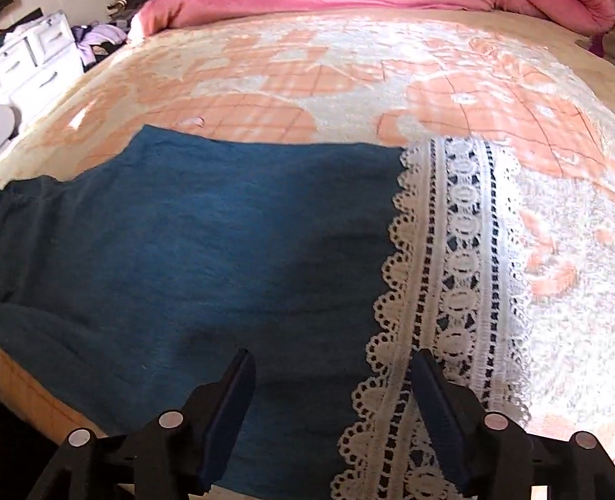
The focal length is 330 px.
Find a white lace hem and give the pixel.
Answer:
(459, 279)

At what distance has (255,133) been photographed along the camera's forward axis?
0.28m

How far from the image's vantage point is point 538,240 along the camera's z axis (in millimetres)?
155

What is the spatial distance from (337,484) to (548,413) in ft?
0.32

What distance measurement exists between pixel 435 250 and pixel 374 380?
69 millimetres

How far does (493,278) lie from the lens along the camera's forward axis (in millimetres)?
134

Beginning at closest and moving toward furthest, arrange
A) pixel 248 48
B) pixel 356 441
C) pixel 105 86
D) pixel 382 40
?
1. pixel 356 441
2. pixel 382 40
3. pixel 248 48
4. pixel 105 86

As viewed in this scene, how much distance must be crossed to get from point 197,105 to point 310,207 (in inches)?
9.65

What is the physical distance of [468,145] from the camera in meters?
0.18

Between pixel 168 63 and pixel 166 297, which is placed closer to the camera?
pixel 166 297

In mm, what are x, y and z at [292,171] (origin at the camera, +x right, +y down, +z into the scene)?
(-10, -52, 213)

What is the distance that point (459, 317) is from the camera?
0.416ft

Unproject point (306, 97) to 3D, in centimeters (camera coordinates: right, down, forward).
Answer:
(-0.3, -15.4, 30.8)

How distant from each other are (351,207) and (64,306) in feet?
0.67

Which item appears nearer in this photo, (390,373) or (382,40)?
(390,373)

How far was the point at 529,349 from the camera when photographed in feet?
0.39

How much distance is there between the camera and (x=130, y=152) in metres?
0.28

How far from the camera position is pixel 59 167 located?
13.14 inches
